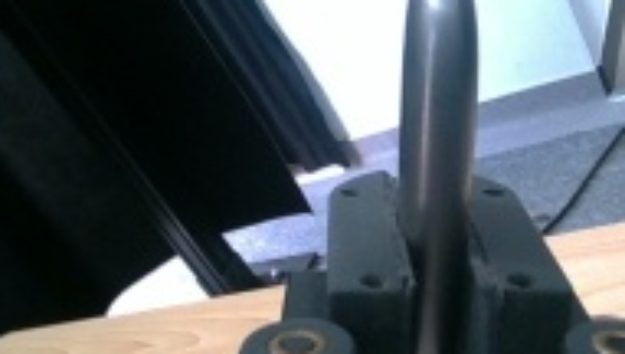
> The point at x=40, y=195 vs the point at x=423, y=345, which is nearer the lens?
The point at x=423, y=345
> What's the distance to the point at x=21, y=247 from the camera position? Round it.
1.5 metres
> depth of the point at x=207, y=201 relative to the point at x=600, y=240, how much more
Round it.
1.3 metres
> which one is more distant the point at x=269, y=44 or the point at x=256, y=152
The point at x=269, y=44
